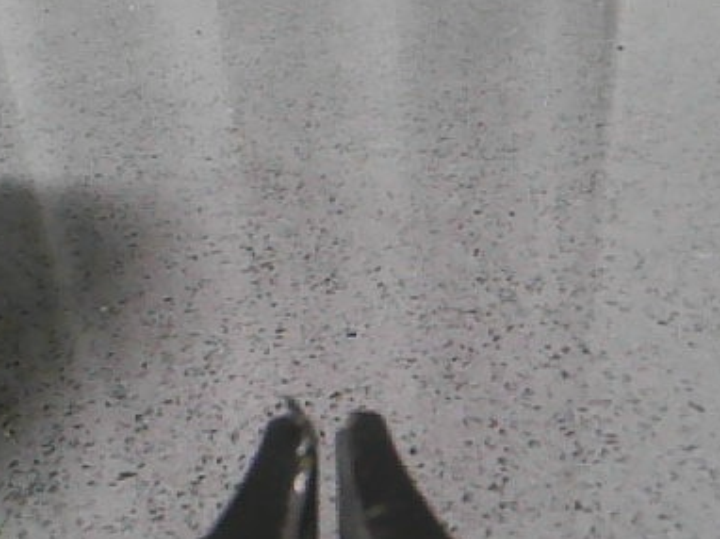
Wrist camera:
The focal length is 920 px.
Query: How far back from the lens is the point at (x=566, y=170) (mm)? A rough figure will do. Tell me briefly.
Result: Roughly 342mm from the viewpoint.
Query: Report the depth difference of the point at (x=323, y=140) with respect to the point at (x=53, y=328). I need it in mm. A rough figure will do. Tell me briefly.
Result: The point at (x=323, y=140) is 109mm farther back.
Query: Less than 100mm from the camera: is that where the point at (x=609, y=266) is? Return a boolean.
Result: False
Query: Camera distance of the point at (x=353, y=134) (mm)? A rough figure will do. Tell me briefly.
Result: 379mm, roughly.
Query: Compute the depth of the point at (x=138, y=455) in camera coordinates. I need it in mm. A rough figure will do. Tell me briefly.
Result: Roughly 221mm from the viewpoint.
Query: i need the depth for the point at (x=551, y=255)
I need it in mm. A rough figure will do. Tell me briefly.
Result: It's about 290mm away.
